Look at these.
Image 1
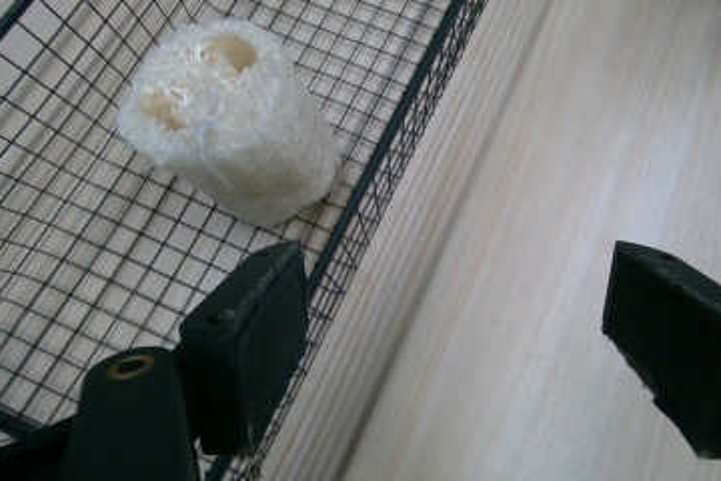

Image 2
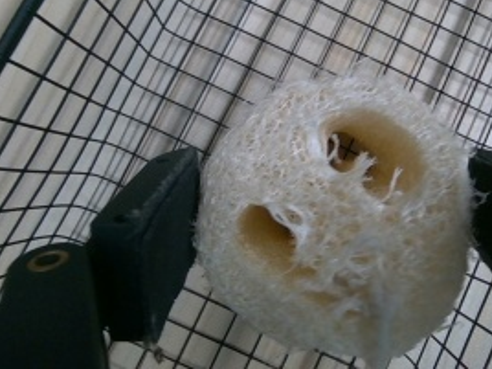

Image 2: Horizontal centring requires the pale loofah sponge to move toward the left.
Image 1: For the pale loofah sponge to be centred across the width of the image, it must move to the right.
